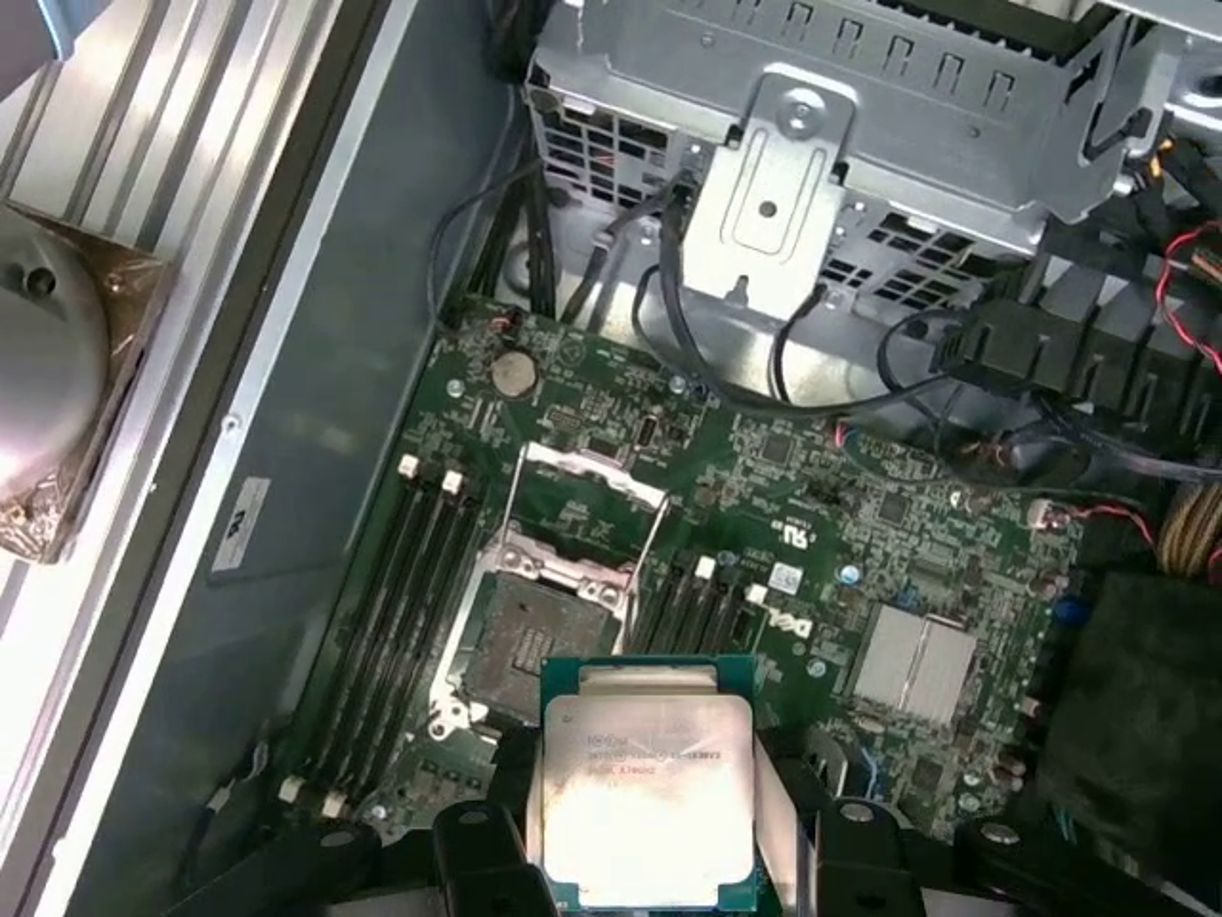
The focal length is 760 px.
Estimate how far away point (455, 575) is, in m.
0.338
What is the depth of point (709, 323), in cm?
35.8
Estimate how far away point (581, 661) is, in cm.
15.9
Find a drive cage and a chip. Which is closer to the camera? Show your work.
Drive cage: at (821, 134), depth ≈ 26.6 cm
Chip: at (640, 799), depth ≈ 15.3 cm
Depths: 15.3 < 26.6
Closer to the camera: chip
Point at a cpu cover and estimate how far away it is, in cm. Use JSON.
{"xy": [554, 459], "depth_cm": 34.1}
